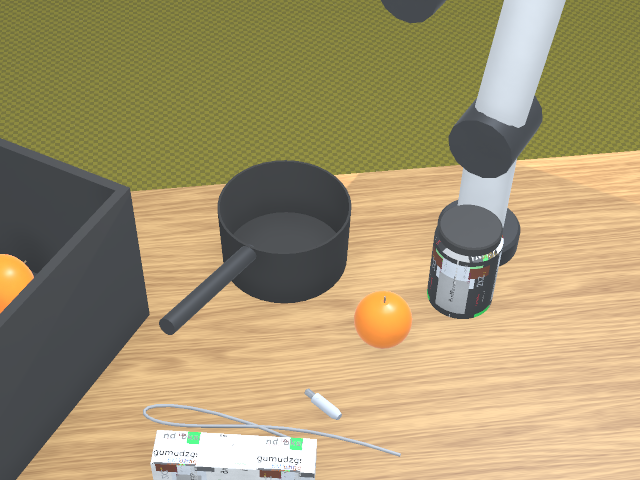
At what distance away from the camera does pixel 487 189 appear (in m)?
1.332

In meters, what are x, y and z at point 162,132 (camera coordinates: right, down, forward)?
(-0.425, -0.290, 2.885)

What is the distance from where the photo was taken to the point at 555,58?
314.1cm

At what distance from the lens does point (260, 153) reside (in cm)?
283.1

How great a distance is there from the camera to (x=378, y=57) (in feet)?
10.275

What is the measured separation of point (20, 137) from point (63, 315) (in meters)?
1.823

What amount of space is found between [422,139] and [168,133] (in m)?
0.685

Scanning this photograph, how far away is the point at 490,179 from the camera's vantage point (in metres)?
1.319

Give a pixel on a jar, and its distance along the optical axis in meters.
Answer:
(465, 261), 1.267 meters

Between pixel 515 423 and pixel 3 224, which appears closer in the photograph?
pixel 515 423

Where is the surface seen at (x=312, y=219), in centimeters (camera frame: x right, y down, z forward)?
(-1.0, -2.8, 146.4)

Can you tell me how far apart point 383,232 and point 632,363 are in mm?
368

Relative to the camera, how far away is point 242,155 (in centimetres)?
282.5

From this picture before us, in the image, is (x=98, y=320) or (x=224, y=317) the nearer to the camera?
(x=98, y=320)

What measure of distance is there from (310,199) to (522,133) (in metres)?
0.318

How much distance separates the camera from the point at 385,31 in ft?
10.573

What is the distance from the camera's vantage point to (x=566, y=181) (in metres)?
1.531

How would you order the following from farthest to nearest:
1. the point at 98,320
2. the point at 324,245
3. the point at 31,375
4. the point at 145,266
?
the point at 145,266 > the point at 324,245 > the point at 98,320 > the point at 31,375
